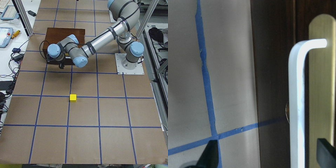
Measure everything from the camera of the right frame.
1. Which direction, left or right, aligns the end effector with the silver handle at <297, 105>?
right
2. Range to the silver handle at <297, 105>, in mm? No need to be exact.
141
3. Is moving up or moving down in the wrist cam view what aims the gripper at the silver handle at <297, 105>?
up
